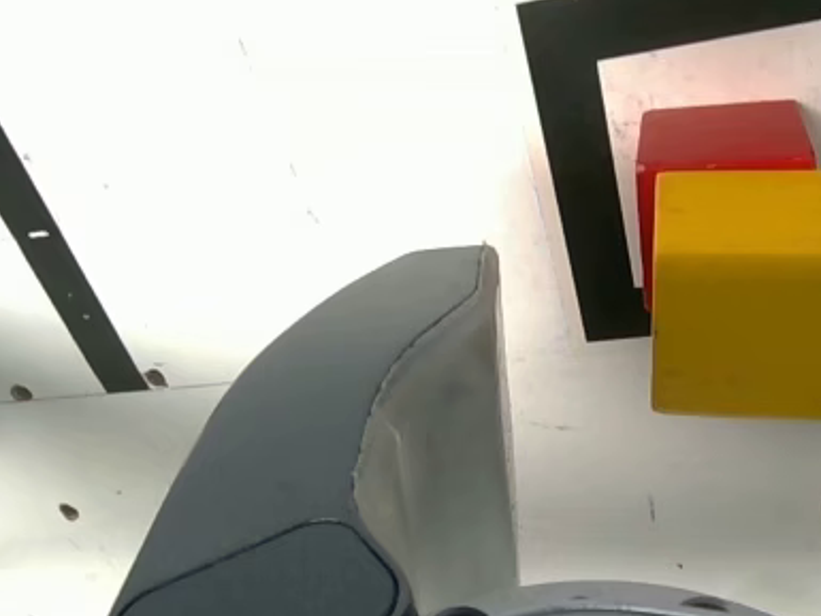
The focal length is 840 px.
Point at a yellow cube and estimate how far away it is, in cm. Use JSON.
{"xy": [762, 250], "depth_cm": 15.7}
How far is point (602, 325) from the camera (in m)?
0.265
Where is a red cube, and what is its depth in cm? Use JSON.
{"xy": [734, 137], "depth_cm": 20.1}
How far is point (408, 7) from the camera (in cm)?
22.1
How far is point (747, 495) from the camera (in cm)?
29.4
